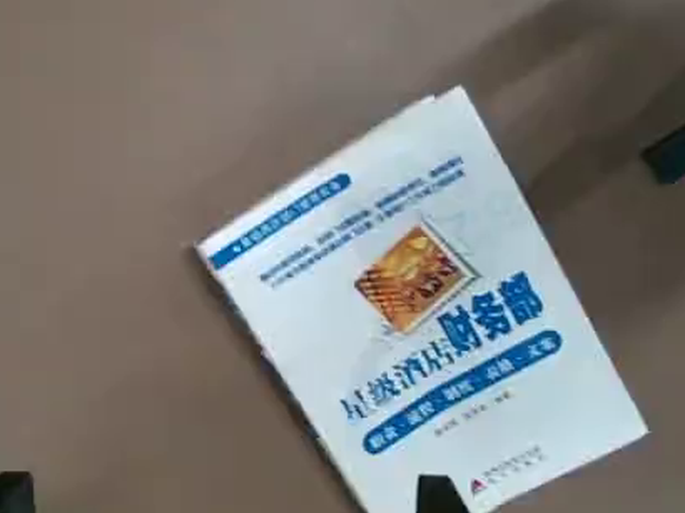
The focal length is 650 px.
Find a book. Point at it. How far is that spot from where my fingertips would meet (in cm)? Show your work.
Where the fingertips would meet: pixel (229, 483), depth ~ 15.6 cm
Book: pixel (403, 293), depth ~ 37.6 cm
Ahead = object depth - fingertip depth = 37.6 - 15.6 = 22.0 cm
Right of the fingertips ~ 8.9 cm
Down from the fingertips ~ -3.9 cm
Straight-line distance = sqrt(ahead**2 + right**2 + down**2) = sqrt(22.0**2 + 8.9**2 + (-3.9)**2) = 24.1 cm
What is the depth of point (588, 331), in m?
0.413
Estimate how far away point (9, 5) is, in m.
0.342
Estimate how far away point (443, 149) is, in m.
0.384
